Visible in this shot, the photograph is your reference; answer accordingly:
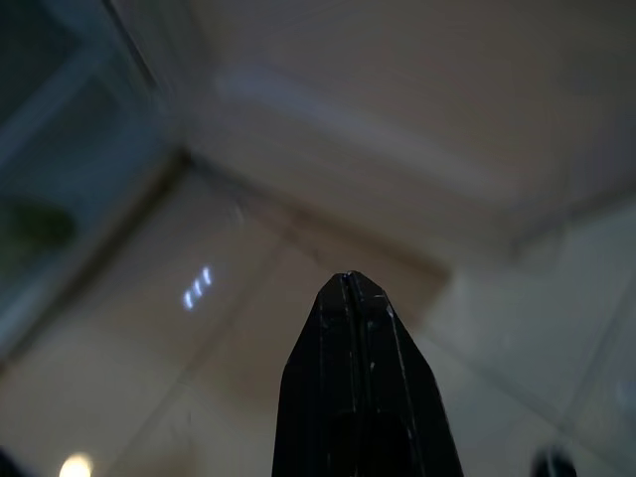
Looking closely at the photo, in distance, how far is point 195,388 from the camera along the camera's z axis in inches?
25.62

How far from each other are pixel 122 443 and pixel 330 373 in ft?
2.262

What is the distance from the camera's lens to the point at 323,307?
0.086 m

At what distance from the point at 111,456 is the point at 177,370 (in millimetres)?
155

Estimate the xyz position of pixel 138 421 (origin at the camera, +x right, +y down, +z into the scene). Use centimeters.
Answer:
(-28.5, 28.9, 62.5)

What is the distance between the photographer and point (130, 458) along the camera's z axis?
0.611 m

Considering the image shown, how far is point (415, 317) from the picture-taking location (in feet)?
2.343

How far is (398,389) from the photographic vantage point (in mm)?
69

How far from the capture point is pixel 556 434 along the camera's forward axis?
27.12 inches

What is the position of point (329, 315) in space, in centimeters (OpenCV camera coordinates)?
(0.2, 1.6, 8.3)

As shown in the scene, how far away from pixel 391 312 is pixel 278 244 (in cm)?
64.8

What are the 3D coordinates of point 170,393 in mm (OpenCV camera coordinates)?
(-241, 251, 645)

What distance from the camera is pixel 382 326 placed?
0.081 meters

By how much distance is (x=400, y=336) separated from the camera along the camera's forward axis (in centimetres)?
8.0

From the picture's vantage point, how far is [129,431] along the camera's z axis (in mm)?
618
